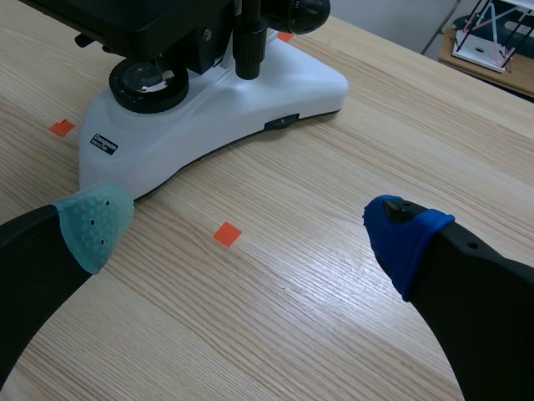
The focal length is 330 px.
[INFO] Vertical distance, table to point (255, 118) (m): 0.039
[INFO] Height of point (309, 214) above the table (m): 0.000
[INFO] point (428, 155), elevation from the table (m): 0.000
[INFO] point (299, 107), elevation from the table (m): 0.033
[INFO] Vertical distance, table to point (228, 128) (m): 0.039
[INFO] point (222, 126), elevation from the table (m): 0.045
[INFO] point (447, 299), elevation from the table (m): 0.204
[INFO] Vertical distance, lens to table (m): 0.283
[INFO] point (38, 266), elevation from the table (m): 0.199
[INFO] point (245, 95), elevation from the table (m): 0.060
